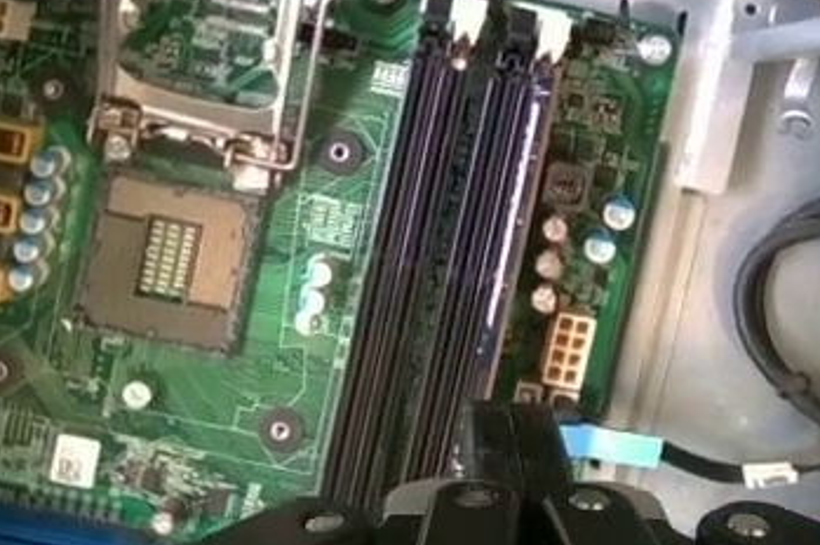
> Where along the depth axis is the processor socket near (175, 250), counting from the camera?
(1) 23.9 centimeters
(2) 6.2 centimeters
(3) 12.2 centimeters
1
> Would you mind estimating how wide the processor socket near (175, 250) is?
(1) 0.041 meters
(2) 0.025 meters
1
